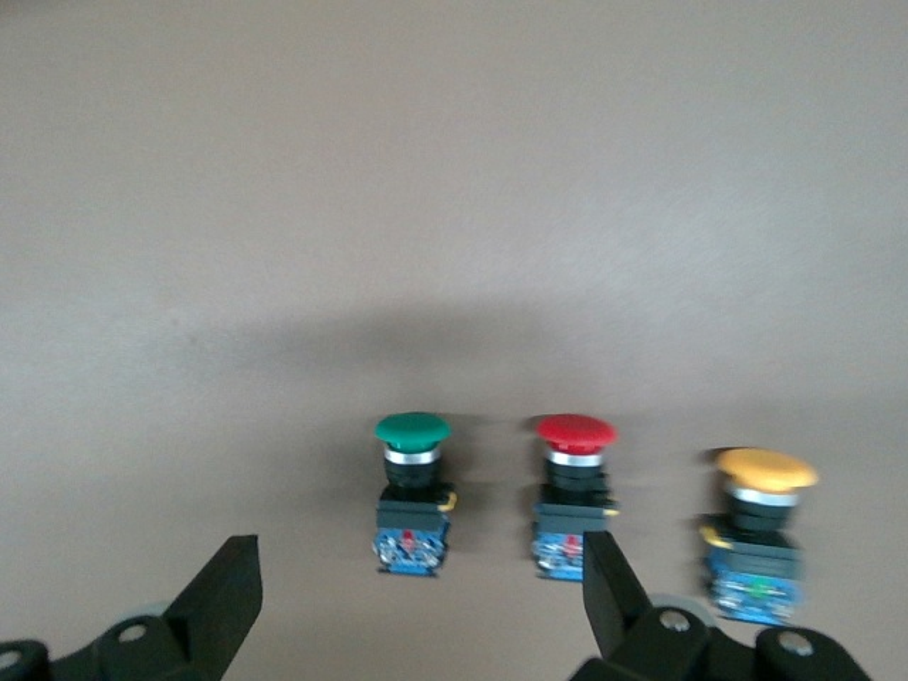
<question>teleop check: sideways distance from claw to the orange-capped pushbutton located at column 768, row 471? No need to be exact. Write numbers in words.</question>
<answer>right fifteen centimetres</answer>
<question>which direction should the robot hand go, and how much, to face the green-capped button located at column 414, row 432 straight on
No need to be exact. Write numbers in words.</question>
<answer>left one centimetre; up zero centimetres</answer>
<question>What's the sideways correction so the jaws line up with the red-capped pushbutton located at column 572, row 433? No need to be exact. Write numbers in words.</question>
<answer>right seven centimetres</answer>
<question>What distance separates the green-capped button located at column 414, row 432 from the camera? No need to be exact. Write numbers in words.</question>
<answer>twenty-seven centimetres</answer>
<question>Quick one: depth of the orange-capped pushbutton located at column 768, row 471? No need to be exact. Write numbers in words.</question>
<answer>twenty-five centimetres</answer>
